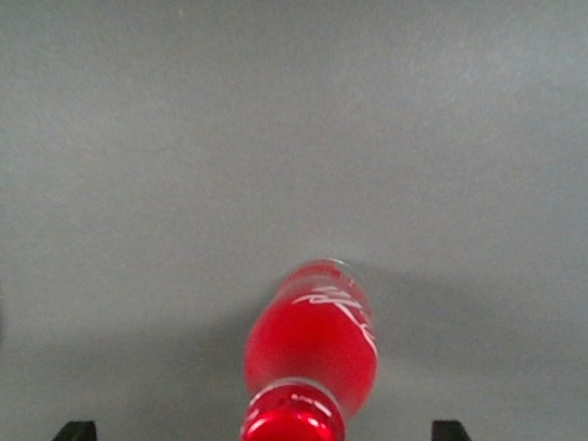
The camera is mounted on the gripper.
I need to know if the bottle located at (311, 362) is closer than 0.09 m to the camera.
no
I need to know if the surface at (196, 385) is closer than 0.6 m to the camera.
yes
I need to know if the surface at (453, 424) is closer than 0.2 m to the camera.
yes
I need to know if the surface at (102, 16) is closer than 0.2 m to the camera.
no
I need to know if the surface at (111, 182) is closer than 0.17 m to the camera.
no
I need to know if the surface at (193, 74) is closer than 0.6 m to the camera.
yes
